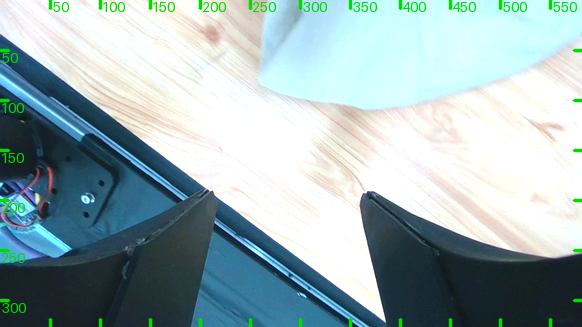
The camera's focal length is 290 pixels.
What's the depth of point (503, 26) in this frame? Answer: 20 cm
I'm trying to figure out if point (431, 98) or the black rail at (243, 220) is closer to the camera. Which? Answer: Point (431, 98)
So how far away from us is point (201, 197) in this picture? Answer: 13 cm
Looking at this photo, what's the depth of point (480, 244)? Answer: 8 cm
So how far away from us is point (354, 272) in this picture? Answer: 26 cm
